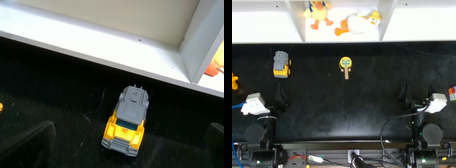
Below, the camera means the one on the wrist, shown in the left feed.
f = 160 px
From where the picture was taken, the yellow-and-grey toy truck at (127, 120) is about 8.6 in away.
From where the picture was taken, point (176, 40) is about 16.9 in away.
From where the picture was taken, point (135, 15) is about 16.6 in away.
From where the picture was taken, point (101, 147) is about 10.1 in away.
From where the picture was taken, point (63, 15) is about 18.2 in away.
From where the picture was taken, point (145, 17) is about 16.4 in away.
